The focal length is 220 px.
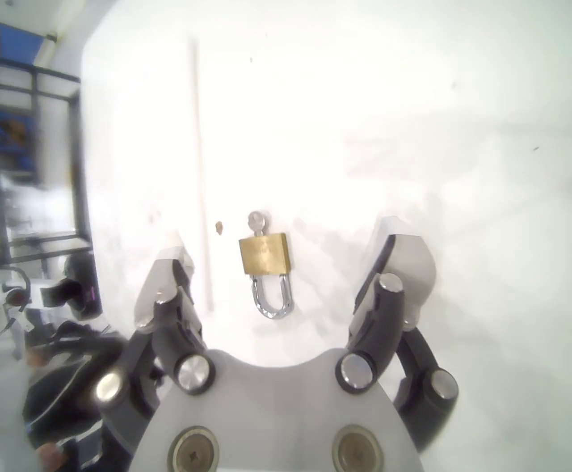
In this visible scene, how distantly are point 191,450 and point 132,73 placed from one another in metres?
0.402

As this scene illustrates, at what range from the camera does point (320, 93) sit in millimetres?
148

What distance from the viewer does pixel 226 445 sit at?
0.044 metres

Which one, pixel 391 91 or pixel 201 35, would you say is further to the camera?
pixel 201 35

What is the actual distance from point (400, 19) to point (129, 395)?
8.46 inches

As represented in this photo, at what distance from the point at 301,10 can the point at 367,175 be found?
131mm

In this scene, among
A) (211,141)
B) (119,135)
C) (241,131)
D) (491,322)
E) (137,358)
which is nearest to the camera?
(137,358)

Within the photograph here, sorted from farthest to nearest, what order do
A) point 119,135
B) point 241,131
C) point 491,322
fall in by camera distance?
point 119,135, point 241,131, point 491,322

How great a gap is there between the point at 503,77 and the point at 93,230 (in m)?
0.628

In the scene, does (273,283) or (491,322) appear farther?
(273,283)

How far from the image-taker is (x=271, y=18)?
0.161m

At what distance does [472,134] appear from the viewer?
4.21 inches

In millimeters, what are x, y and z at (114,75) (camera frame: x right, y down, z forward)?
(-264, -238, 315)

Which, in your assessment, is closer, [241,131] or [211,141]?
[241,131]

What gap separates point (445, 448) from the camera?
127mm

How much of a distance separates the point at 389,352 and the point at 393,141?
4.56 inches

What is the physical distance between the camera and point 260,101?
0.176 meters

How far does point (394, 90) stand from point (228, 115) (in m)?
0.140

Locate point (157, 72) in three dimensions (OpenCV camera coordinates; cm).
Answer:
(-15.2, -18.9, 25.0)

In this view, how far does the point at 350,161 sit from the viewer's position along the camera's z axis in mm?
143

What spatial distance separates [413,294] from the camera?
0.081 m

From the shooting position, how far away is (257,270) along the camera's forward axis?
186 mm

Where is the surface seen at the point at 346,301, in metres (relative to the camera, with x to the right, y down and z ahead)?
(0.046, 0.055, 0.157)
